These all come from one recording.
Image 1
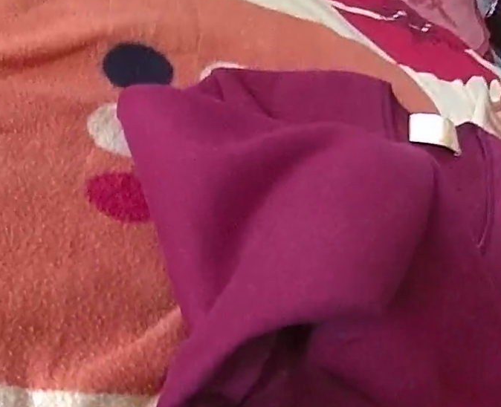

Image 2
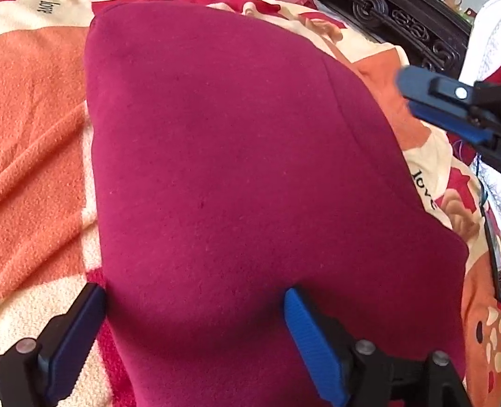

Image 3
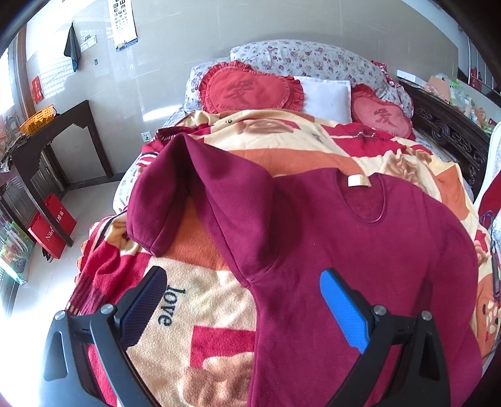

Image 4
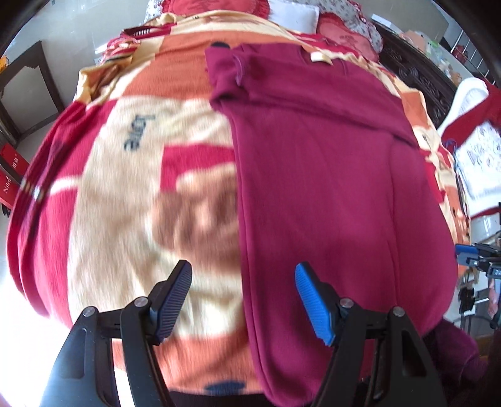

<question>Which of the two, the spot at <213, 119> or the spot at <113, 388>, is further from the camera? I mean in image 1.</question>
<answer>spot at <213, 119></answer>
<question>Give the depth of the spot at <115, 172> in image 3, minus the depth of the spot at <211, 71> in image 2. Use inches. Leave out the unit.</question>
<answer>53.6</answer>
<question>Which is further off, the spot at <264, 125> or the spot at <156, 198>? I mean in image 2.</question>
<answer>spot at <264, 125></answer>
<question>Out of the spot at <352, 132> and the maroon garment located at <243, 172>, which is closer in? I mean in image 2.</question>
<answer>maroon garment located at <243, 172></answer>
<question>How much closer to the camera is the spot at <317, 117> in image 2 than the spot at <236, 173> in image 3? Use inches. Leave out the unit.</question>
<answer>4.0</answer>
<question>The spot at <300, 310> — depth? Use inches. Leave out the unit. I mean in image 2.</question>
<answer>3.9</answer>
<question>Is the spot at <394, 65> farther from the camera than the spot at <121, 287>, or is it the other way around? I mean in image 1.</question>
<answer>spot at <394, 65></answer>
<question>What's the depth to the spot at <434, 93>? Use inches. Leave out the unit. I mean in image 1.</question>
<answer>13.5</answer>
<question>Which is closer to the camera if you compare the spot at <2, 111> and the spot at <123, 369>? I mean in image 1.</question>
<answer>spot at <123, 369></answer>
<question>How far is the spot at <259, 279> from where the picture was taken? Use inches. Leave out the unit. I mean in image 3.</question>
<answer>8.6</answer>
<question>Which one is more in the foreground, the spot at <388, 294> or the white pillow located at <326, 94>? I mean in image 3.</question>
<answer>spot at <388, 294></answer>
